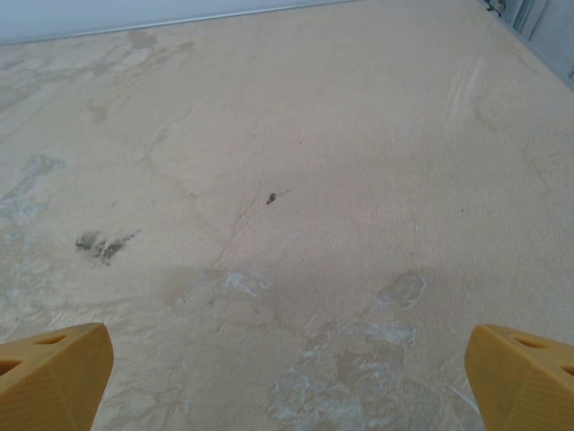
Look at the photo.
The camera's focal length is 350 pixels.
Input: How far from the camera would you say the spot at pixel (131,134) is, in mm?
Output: In this image, the depth of the spot at pixel (131,134) is roughly 256 millimetres.
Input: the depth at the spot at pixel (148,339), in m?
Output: The spot at pixel (148,339) is at a depth of 0.162 metres.
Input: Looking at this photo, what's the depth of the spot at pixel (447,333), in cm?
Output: The range from the camera to the spot at pixel (447,333) is 15.4 centimetres.
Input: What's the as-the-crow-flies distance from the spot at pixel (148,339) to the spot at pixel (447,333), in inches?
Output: The spot at pixel (148,339) and the spot at pixel (447,333) are 5.3 inches apart.
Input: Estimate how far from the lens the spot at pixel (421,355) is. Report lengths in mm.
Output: The distance from the camera to the spot at pixel (421,355) is 149 millimetres.
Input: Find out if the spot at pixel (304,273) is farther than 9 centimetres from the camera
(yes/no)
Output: yes
